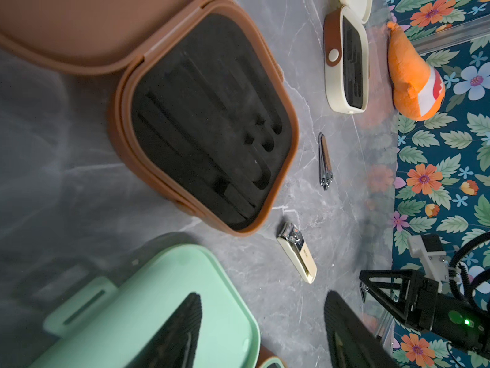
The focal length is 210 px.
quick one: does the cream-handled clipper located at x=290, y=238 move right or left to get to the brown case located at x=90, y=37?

Left.

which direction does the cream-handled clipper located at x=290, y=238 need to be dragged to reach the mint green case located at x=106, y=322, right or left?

Left.

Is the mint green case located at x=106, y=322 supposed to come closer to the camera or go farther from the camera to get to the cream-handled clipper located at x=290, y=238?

Farther.

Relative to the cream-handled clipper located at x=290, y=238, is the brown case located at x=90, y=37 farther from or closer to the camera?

Closer.

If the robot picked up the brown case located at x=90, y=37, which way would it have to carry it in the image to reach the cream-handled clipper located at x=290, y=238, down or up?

Down.

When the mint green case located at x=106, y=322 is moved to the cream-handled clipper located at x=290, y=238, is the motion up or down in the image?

Up.

